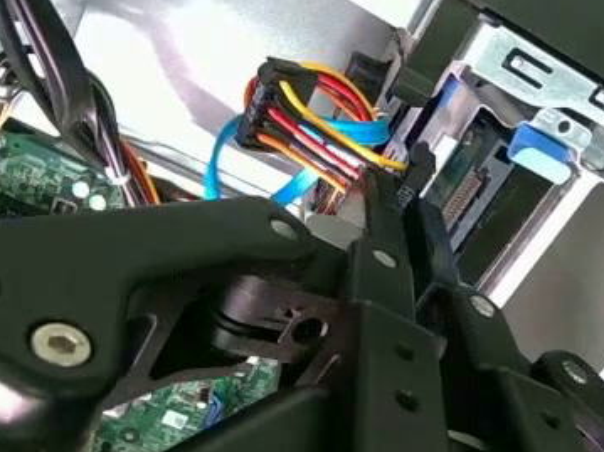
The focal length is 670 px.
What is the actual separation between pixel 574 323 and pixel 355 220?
0.501 feet

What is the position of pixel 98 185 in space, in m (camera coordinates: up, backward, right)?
(0.019, -0.329, -0.098)

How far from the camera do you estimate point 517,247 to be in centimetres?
19.6

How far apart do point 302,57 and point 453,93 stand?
0.429 ft

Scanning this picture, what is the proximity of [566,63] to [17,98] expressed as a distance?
25.0 cm

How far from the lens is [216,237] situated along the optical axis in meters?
0.101

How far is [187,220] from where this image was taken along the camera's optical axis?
10.1 centimetres

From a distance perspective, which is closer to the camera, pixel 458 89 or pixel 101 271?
pixel 101 271

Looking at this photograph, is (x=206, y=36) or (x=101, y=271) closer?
(x=101, y=271)

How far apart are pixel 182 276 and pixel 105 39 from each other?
0.837 ft

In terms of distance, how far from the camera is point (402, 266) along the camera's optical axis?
12.2cm

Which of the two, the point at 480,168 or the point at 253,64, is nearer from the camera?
the point at 480,168

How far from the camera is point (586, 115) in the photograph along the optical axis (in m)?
0.159

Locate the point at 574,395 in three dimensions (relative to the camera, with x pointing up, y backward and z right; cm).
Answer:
(-2.9, -10.8, 4.6)

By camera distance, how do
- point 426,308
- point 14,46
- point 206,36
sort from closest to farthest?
1. point 426,308
2. point 14,46
3. point 206,36

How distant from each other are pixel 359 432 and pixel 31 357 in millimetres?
36

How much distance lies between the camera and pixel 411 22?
150 millimetres

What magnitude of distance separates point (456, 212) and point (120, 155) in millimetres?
137

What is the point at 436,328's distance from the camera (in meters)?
0.127

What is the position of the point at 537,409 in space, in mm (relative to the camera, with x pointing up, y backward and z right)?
(-27, -93, 34)

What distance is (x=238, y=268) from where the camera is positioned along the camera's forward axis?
10.1cm

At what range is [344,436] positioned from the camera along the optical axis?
0.077 m

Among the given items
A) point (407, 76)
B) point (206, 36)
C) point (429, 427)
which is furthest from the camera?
point (206, 36)
